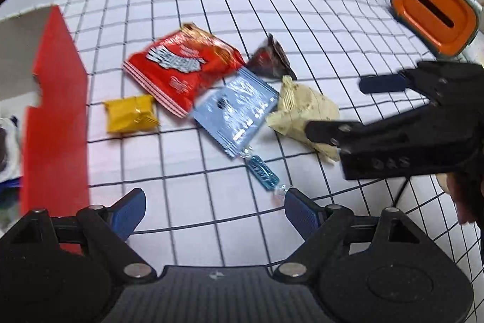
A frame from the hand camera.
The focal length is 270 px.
Find the distance between the small yellow packet located at (x=127, y=114) and the pale blue packet located at (x=233, y=114).
It comes to 4.0 in.
how wide would u say the pale blue packet located at (x=233, y=114) is
Roughly 2.1 in.
